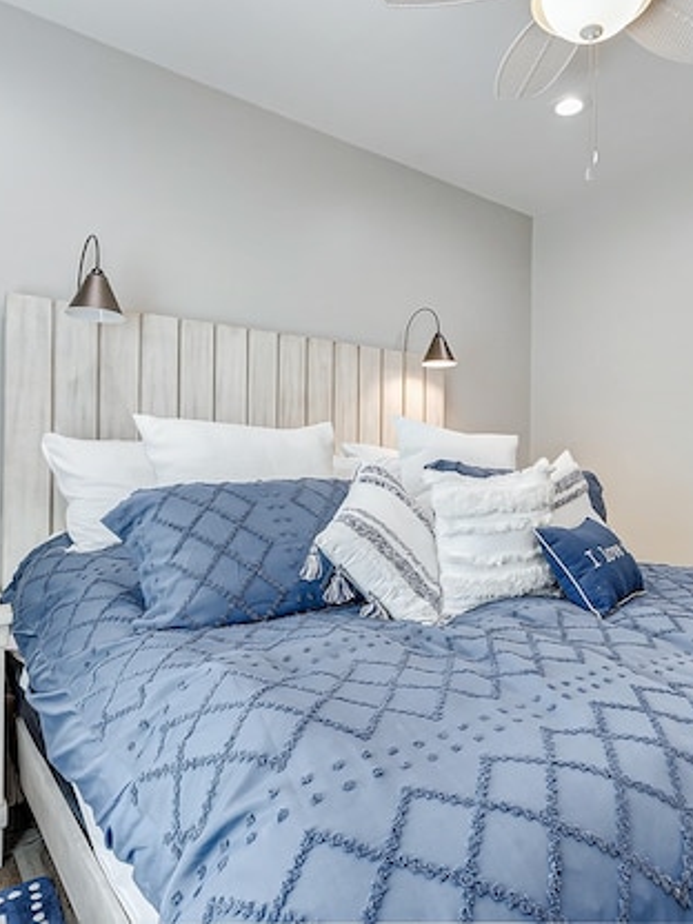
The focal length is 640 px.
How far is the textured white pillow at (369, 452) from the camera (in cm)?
256.2
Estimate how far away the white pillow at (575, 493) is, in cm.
204.9
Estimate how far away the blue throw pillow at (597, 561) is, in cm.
169.7
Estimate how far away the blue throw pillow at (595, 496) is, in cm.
224.9
